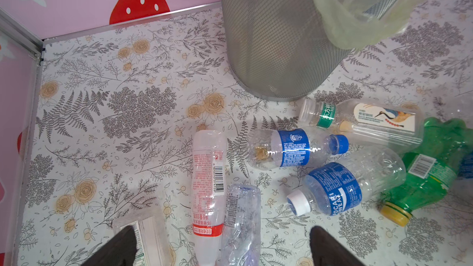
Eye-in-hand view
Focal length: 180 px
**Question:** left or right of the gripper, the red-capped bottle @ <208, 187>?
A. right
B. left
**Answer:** B.

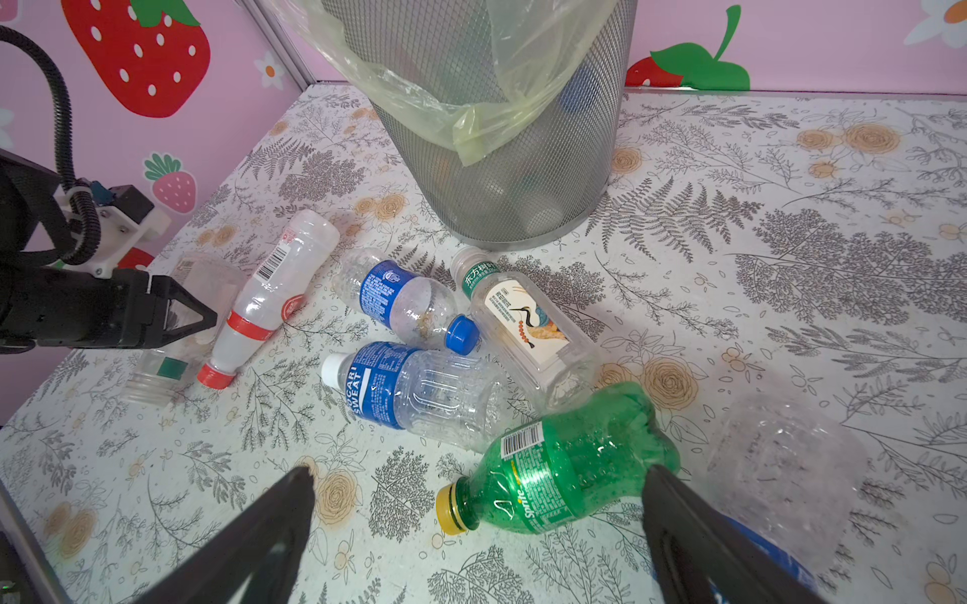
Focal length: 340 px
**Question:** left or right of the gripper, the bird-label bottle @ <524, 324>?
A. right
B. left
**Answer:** A.

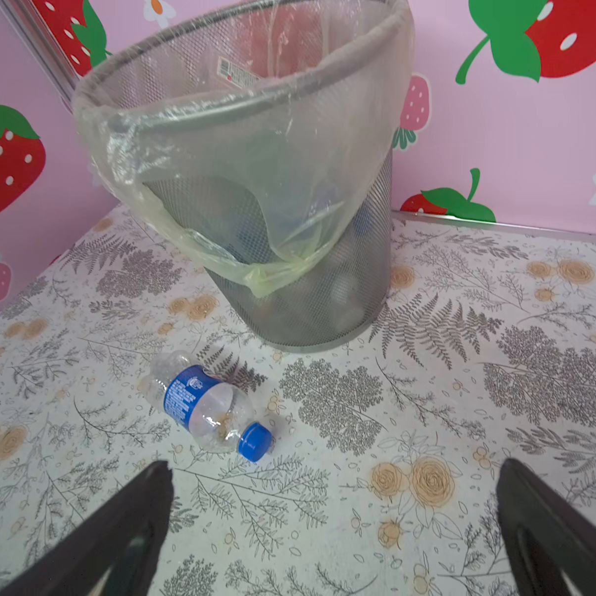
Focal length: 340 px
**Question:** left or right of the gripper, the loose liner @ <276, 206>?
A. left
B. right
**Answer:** A.

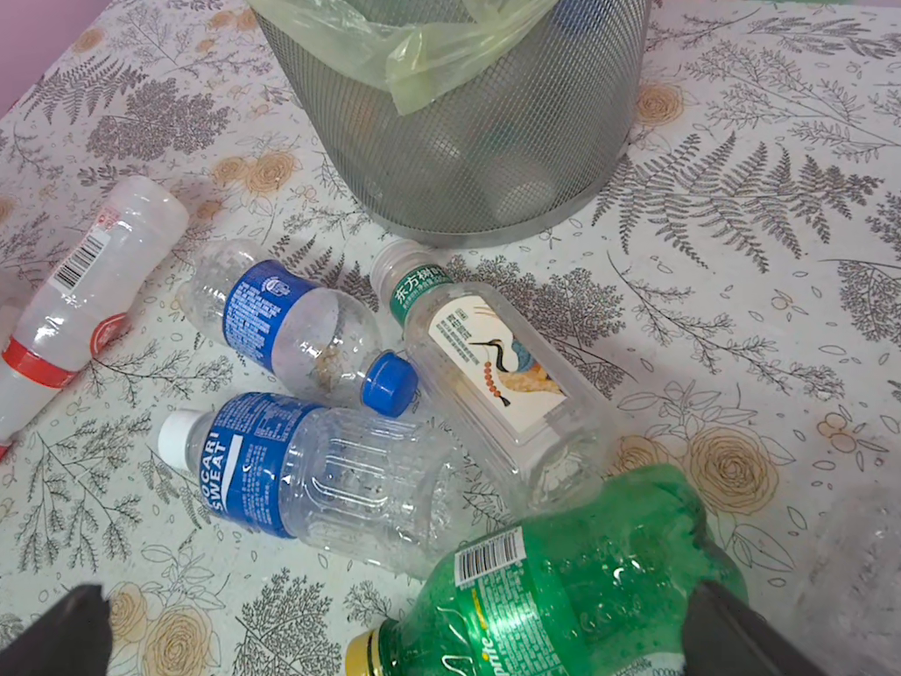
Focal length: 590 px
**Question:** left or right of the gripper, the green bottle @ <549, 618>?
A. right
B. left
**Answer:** A.

